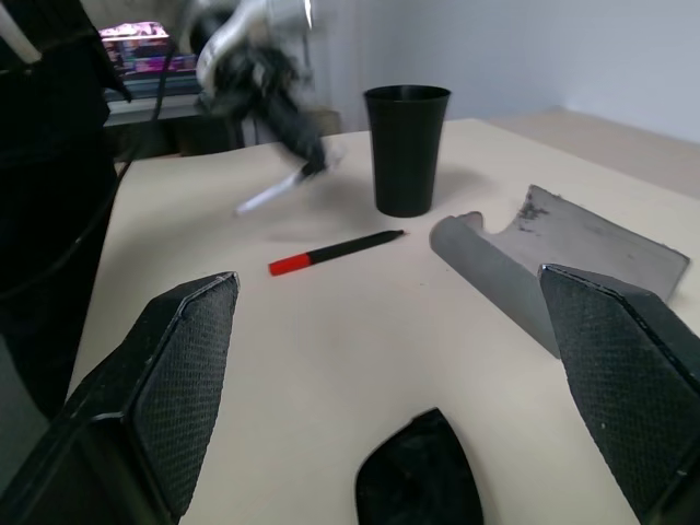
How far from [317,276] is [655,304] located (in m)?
0.290

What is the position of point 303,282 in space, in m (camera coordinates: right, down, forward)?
(-0.032, 0.016, 0.343)

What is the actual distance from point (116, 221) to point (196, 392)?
46.9cm

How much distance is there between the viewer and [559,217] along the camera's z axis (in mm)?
358

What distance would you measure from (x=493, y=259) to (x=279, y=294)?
0.161 meters

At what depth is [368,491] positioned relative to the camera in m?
0.186

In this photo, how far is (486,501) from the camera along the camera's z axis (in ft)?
0.621

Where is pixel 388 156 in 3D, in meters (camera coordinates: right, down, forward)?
(0.042, -0.099, 0.404)

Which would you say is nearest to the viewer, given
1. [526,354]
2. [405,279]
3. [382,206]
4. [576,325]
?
[576,325]

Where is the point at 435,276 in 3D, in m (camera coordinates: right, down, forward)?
(0.073, 0.011, 0.342)

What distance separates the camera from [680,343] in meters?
0.063

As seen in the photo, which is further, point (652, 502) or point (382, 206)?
point (382, 206)

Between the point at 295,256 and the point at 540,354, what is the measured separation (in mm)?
200

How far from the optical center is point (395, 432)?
8.01 inches

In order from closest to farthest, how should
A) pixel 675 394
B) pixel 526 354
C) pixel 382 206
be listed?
pixel 675 394 < pixel 526 354 < pixel 382 206

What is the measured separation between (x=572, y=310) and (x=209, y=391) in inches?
2.86

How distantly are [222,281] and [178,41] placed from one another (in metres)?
0.319

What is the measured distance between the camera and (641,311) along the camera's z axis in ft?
0.229

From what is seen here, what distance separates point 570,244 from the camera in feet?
1.127

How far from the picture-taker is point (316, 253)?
14.54 inches

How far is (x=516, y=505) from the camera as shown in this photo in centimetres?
18.6
